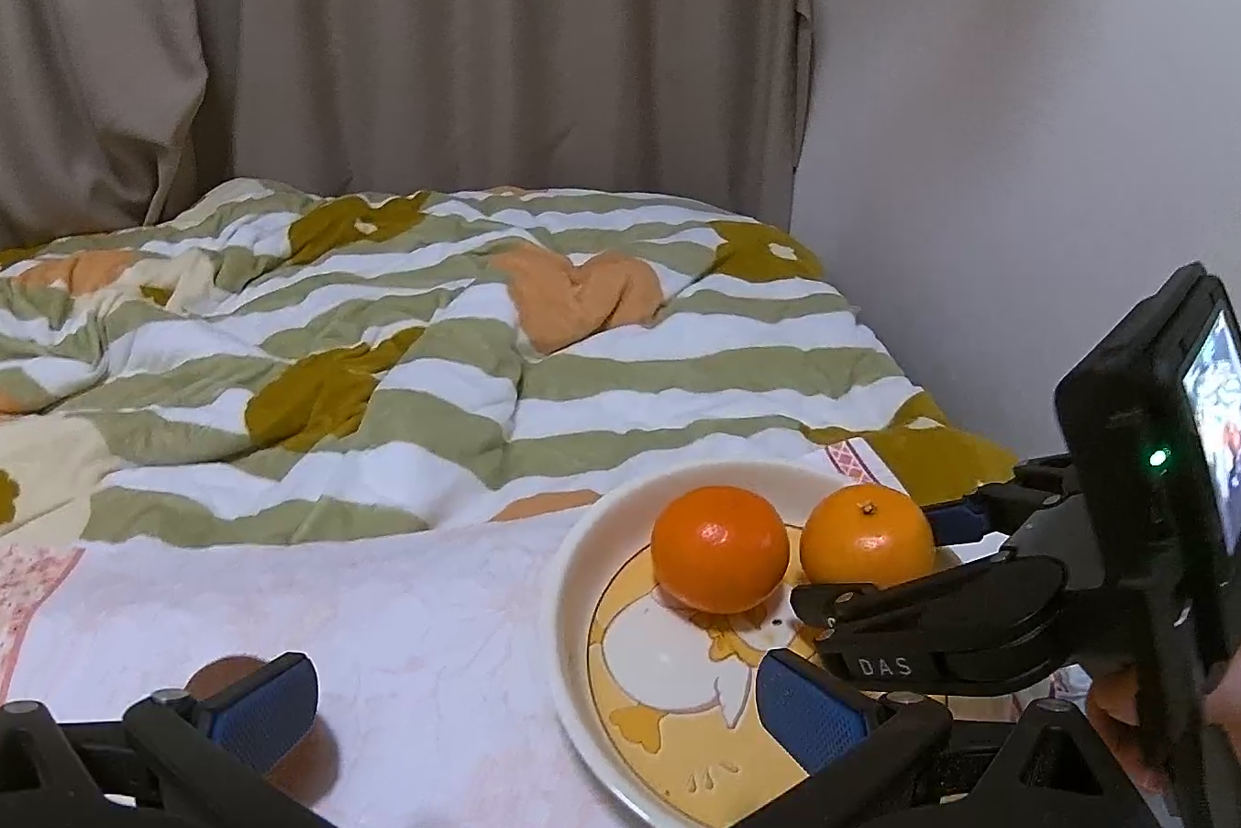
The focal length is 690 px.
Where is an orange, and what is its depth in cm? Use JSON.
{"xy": [721, 548], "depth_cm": 26.8}
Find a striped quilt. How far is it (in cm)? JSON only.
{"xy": [278, 365], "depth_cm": 72.5}
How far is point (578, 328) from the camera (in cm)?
79.5
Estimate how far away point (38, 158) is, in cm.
88.9
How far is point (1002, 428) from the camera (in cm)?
76.7
